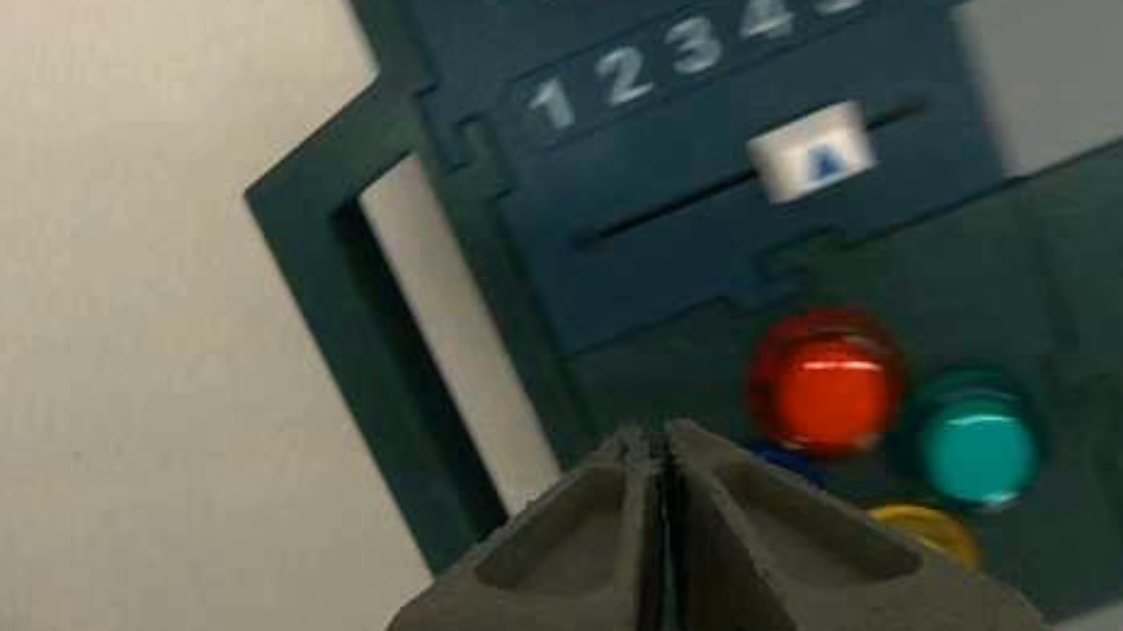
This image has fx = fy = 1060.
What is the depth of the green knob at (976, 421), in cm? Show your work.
Real size ~ 2.7 cm
Edge pixels: (972, 375), (985, 505)
Size in pixels = sqrt((985 - 972)**2 + (505 - 375)**2) = 131 px
Distance from the camera = focal length * real size / size in pixels = 1060 * 2.7 / 131 = 21.8 cm
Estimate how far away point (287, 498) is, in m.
0.326
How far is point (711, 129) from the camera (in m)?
0.209
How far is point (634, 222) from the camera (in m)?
0.214
